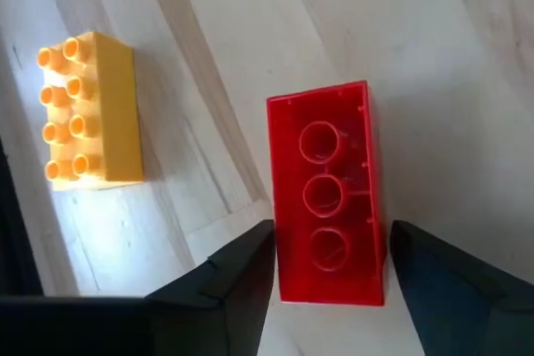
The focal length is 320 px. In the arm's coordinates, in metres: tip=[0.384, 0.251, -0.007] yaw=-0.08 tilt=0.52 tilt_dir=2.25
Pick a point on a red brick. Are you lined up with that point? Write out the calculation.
Red brick: at (326, 193)
Going straight down, the gripper lands at: (340, 236)
Error right in the image ≈ 0.003 m
Error up in the image ≈ 0.015 m
Image right, in the arm's axes = (cos(yaw), sin(yaw)) = (cos(-0.08), sin(-0.08)) = (0.997, -0.080)
Image up, in the arm's axes = (-sin(yaw), cos(yaw)) = (0.080, 0.997)
Move = error right × image right + error up × image up = 0.003 × (0.997, -0.080) + 0.015 × (0.080, 0.997) = (0.004, 0.015) m
Goal = tip + move = (0.384, 0.251) + (0.004, 0.015) = (0.388, 0.266) m
Distance to move = √(0.004² + 0.015²) = 0.016 m
Lined up (within 0.02 m)? 0.016 < 0.02, so yes
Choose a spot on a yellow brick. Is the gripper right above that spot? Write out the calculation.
Yellow brick: at (89, 109)
Going straight down, the gripper lands at: (340, 236)
Error right in the image ≈ -0.100 m
Error up in the image ≈ 0.049 m
Image right, in the arm's axes = (cos(yaw), sin(yaw)) = (cos(-0.08), sin(-0.08)) = (0.997, -0.080)
Image up, in the arm's axes = (-sin(yaw), cos(yaw)) = (0.080, 0.997)
Move = error right × image right + error up × image up = -0.100 × (0.997, -0.080) + 0.049 × (0.080, 0.997) = (-0.096, 0.057) m
Goal = tip + move = (0.384, 0.251) + (-0.096, 0.057) = (0.288, 0.308) m
Distance to move = √((-0.096)² + 0.057²) = 0.112 m
Lined up (within 0.02 m)? 0.112 ≥ 0.02, so no
